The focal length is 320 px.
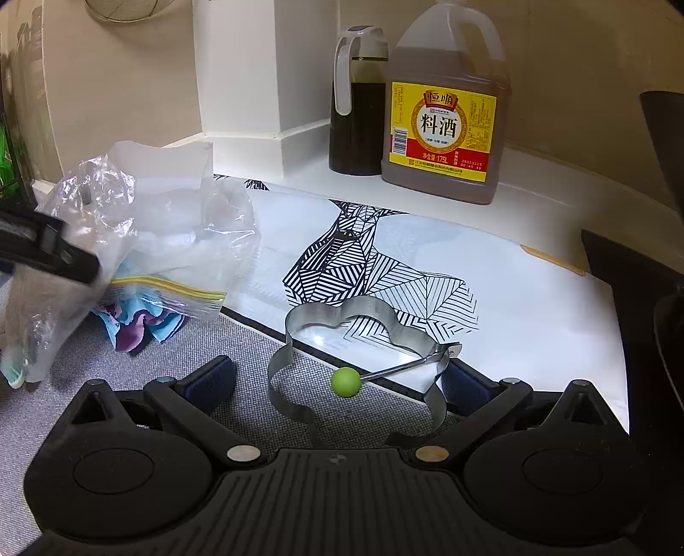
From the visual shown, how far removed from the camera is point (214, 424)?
0.067 metres

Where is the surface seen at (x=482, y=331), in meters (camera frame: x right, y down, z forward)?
(0.075, 0.024, 0.156)

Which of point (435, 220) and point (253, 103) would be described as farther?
point (253, 103)

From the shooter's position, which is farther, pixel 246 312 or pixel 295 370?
pixel 246 312

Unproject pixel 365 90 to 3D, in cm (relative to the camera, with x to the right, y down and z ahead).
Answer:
(3.0, -22.4, 31.9)

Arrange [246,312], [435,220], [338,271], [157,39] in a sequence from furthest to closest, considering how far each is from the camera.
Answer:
[157,39], [435,220], [338,271], [246,312]

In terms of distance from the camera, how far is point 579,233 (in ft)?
0.946

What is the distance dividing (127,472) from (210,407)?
65 mm

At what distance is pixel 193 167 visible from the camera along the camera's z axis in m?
0.213

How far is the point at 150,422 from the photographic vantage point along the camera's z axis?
7.5 centimetres

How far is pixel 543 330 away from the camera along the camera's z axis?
15.0cm

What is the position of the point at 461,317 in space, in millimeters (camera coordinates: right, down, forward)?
(66, 17, 164)

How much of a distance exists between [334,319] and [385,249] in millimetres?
70

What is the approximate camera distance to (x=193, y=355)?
158 millimetres

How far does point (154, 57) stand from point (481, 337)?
46.7 cm

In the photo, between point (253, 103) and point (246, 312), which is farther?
point (253, 103)

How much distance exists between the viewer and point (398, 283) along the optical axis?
19.0cm

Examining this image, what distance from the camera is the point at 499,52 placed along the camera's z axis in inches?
9.28

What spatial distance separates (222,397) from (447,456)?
100 millimetres

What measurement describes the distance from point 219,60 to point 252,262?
31.6cm

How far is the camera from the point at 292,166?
0.389 m

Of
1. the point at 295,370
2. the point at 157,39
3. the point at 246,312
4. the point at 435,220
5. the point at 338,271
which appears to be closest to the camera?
the point at 295,370

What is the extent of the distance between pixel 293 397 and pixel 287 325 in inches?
1.72
